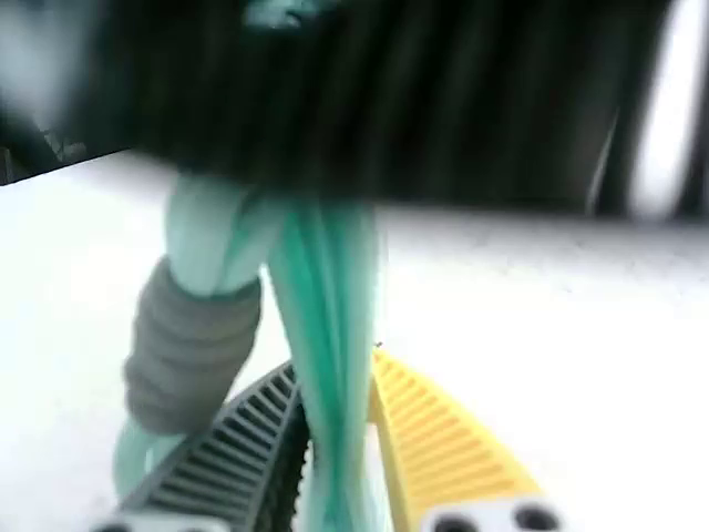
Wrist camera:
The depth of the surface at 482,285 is 13 in.
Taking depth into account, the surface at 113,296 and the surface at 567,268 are 12 in apart.
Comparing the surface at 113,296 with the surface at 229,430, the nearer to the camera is the surface at 229,430.
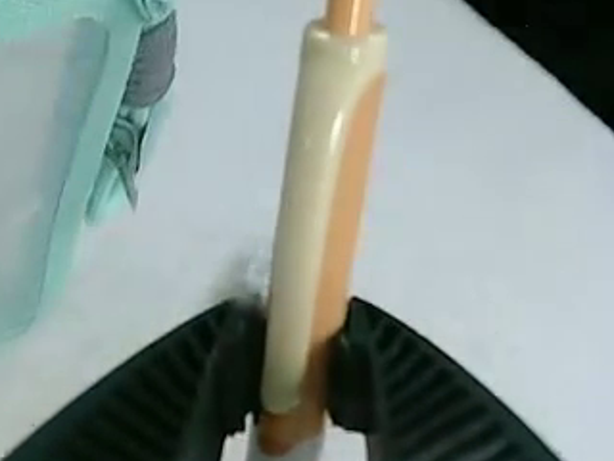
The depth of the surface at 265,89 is 17 in.
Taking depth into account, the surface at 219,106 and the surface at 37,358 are 6 in apart.
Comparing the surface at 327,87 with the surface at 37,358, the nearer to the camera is the surface at 327,87.
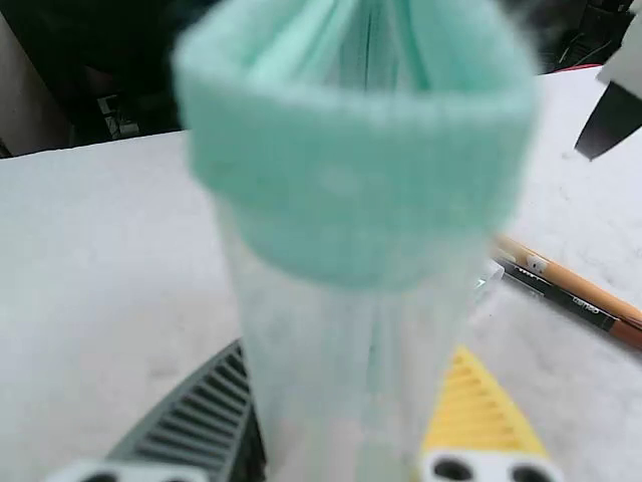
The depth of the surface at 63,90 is 48 in.
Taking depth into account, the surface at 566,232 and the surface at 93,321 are 13 in apart.
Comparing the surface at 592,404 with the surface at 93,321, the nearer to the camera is the surface at 592,404.
